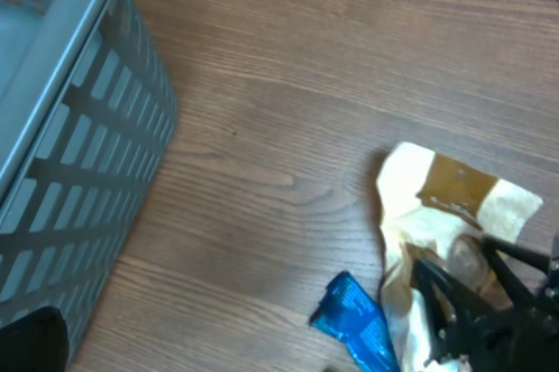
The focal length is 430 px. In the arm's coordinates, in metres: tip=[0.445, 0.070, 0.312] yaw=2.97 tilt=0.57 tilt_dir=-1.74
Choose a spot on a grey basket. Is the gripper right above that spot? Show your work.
Grey basket: pixel (21, 107)
Where the gripper would land: (279, 256)
Gap right in the picture ≈ -0.089 m
Gap up in the picture ≈ 0.064 m
Picture right, in the arm's axes = (cos(yaw), sin(yaw)) = (cos(2.97), sin(2.97)) = (-0.985, 0.171)
Picture up, in the arm's axes = (-sin(yaw), cos(yaw)) = (-0.171, -0.985)
Move = gap right * picture right + gap up * picture up = -0.089 * (-0.985, 0.171) + 0.064 * (-0.171, -0.985) = (0.077, -0.078) m
Target = tip + move = (0.445, 0.070) + (0.077, -0.078) = (0.522, -0.008) m
Length of the move = sqrt(0.077^2 + (-0.078)^2) = 0.110 m
Lined up (within 0.02 m)? 0.110 >= 0.02, so no
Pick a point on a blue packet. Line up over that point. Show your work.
Blue packet: pixel (349, 317)
Where the gripper would land: (279, 256)
Gap right in the picture ≈ 0.065 m
Gap up in the picture ≈ -0.055 m
Picture right, in the arm's axes = (cos(yaw), sin(yaw)) = (cos(2.97), sin(2.97)) = (-0.985, 0.171)
Picture up, in the arm's axes = (-sin(yaw), cos(yaw)) = (-0.171, -0.985)
Move = gap right * picture right + gap up * picture up = 0.065 * (-0.985, 0.171) + (-0.055) * (-0.171, -0.985) = (-0.055, 0.065) m
Target = tip + move = (0.445, 0.070) + (-0.055, 0.065) = (0.390, 0.135) m
Length of the move = sqrt((-0.055)^2 + 0.065^2) = 0.085 m
Lined up before moving (within 0.02 m)? 0.085 >= 0.02, so no
